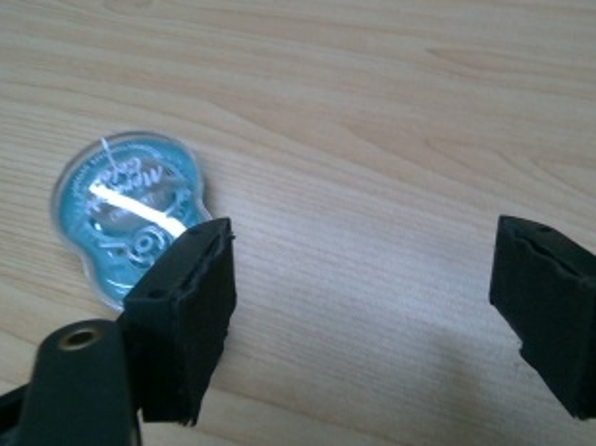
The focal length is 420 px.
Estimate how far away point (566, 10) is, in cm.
20.3
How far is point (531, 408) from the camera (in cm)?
11.4
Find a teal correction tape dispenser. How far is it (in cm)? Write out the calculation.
Pixel: (128, 194)
Edges: (78, 254), (182, 147)
Size in the image = sqrt((182 - 78)^2 + (254 - 147)^2) = 149 px
Physical size ≈ 5.0 cm
Depth = focal length * physical size / size in the image = 420 * 5.0 / 149 = 14.1 cm
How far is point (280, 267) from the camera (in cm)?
14.0
